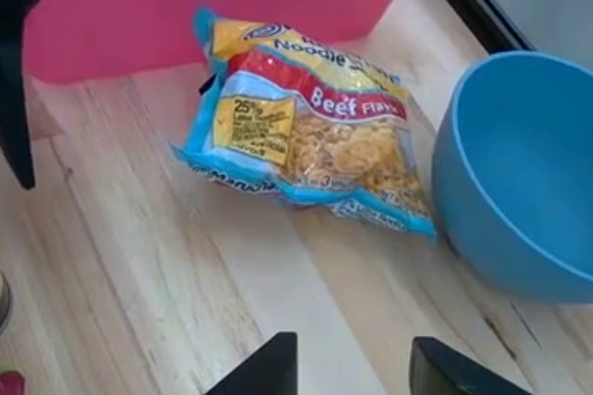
Distance from the jaw tips to the blue bowl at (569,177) along the approach axis?
[A] 5 inches
[B] 10 inches
B

How much do the fingers need to go left or right to get in line with the blue bowl?
[A] 6 inches left
[B] 6 inches right
B

Within 1.9 inches, is the end effector aimed at the blue noodle pack?
[A] No
[B] Yes
B

Along the gripper's pointing direction, would the blue noodle pack lie beyond a 10 inches advance?
[A] No
[B] Yes
A

